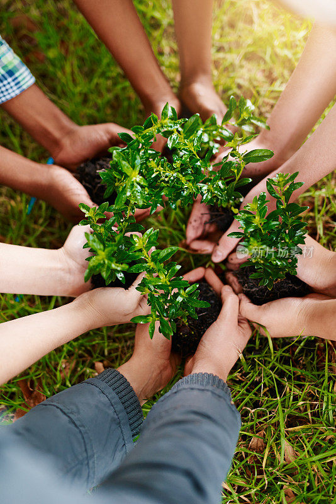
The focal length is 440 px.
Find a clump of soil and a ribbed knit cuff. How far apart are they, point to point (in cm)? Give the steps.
Clump of soil: at (197, 326), depth ≈ 69.7 cm
Ribbed knit cuff: at (124, 397), depth ≈ 61.8 cm
Offset across the image ≈ 13.9 cm
Depth offset = 69.7 - 61.8 = 7.9 cm
Total distance = √(offset across the image² + depth offset²) = √(13.9² + 7.9²) = 16.0 cm
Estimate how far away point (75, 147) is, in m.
0.770
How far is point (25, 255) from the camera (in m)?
0.664
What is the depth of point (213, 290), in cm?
72.2
